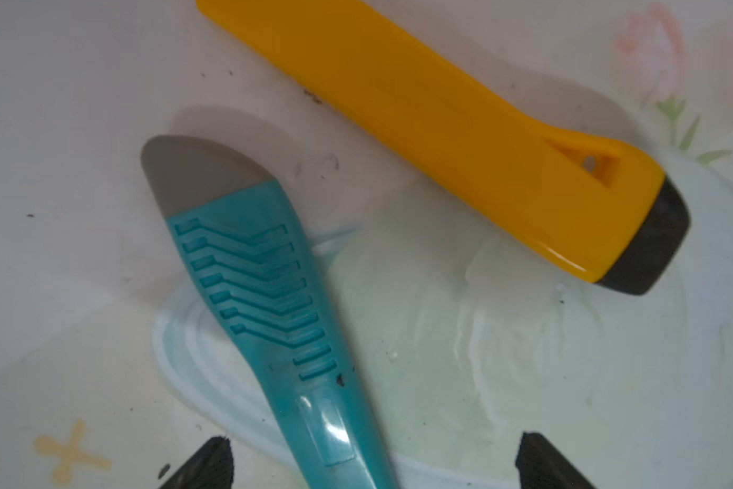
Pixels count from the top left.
Prompt: Looking down from my wrist, is the yellow handle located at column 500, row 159 off to my left? True or false?
Response: False

Prompt: Approach-axis distance from fingertips to the yellow handle, please. I need it in cm.
Response: 3.6 cm

Prompt: vertical offset, wrist-cam image, gripper line to the yellow handle
I need it in cm.
Response: 6.7 cm up

